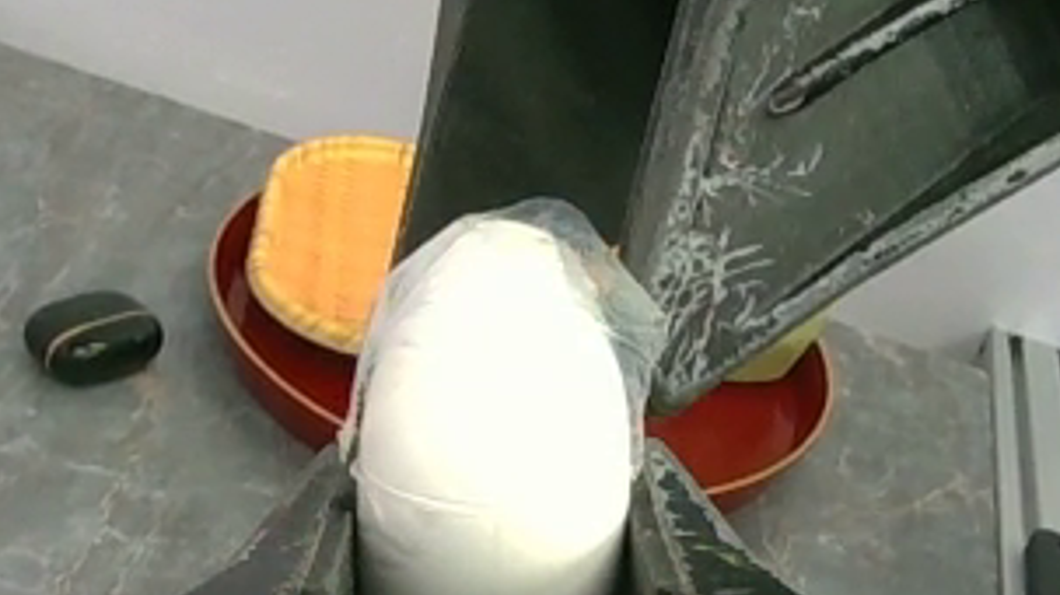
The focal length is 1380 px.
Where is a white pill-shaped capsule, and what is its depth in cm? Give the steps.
Position in the image: (491, 400)
Endpoints: (355, 456), (631, 456)
Apparent size = 631 − 355 = 276 px
Real size ≈ 2.5 cm
Depth = focal length × real size ÷ apparent size = 1380 × 2.5 ÷ 276 = 12.5 cm
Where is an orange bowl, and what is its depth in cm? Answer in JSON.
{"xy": [743, 435], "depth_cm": 63.8}
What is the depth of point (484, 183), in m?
0.228
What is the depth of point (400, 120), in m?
0.842
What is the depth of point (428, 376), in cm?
12.4
